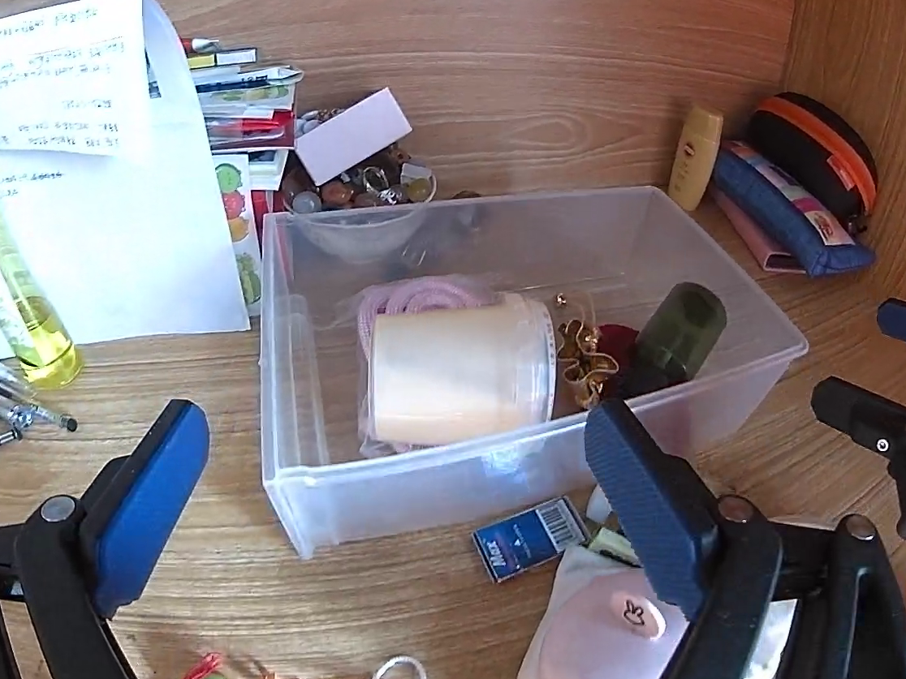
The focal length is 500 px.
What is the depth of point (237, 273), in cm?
28.3
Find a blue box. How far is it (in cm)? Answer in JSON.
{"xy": [532, 539], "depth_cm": 19.1}
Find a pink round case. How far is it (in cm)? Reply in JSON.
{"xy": [601, 645], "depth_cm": 10.7}
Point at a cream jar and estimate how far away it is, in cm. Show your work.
Pixel: (455, 373)
Opposite edges: (368, 386), (554, 358)
Span in the image = sqrt((554 - 368)^2 + (386 - 358)^2) = 188 px
True span ≈ 6.8 cm
Depth = focal length * true span / span in the image = 500 * 6.8 / 188 = 18.1 cm
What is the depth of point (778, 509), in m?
0.19
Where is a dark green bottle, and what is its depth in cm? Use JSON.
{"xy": [678, 333], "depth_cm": 23.4}
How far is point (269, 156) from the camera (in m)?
0.28
